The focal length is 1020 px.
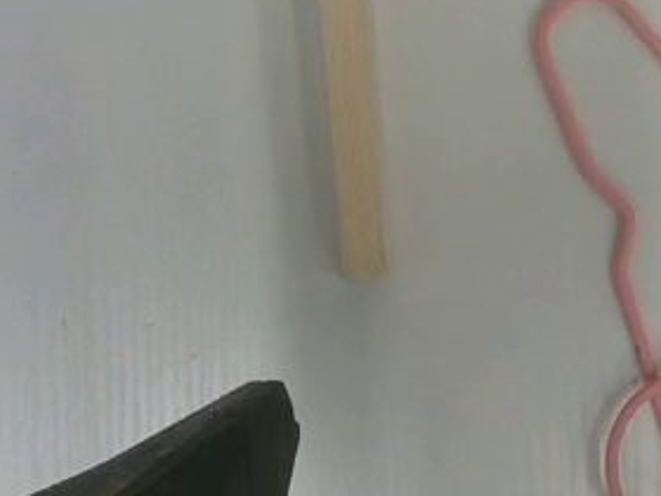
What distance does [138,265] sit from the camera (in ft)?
1.047

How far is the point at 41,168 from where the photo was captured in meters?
0.322

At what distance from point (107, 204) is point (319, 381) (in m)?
0.080

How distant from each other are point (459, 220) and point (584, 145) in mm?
47

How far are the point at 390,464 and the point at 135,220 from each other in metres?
0.103

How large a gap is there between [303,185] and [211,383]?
2.54 inches

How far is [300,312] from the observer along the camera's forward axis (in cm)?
31.8

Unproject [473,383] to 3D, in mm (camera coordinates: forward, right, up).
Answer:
(315, 44, -42)

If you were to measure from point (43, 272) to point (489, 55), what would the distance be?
146 mm

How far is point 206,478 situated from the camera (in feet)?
0.397

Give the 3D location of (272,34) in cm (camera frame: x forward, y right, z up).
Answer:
(32.4, -1.6, 6.4)

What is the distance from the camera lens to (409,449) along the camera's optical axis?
0.314m

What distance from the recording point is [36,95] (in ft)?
1.062

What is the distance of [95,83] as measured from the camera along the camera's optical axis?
32.4 cm

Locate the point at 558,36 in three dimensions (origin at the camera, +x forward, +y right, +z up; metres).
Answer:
(0.324, 0.073, 0.068)

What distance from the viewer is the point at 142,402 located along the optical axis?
31.6 centimetres

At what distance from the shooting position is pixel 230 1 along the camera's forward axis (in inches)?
12.81

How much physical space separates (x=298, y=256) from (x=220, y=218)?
0.025m
